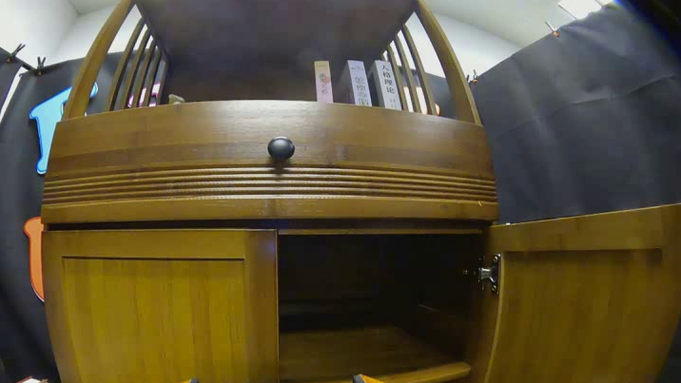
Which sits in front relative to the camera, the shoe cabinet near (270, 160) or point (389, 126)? shoe cabinet near (270, 160)
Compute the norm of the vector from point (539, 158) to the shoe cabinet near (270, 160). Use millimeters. 1083
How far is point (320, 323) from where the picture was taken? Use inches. 21.8
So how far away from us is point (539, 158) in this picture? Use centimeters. 97.6
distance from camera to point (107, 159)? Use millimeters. 244
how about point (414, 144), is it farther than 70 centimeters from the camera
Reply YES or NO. NO
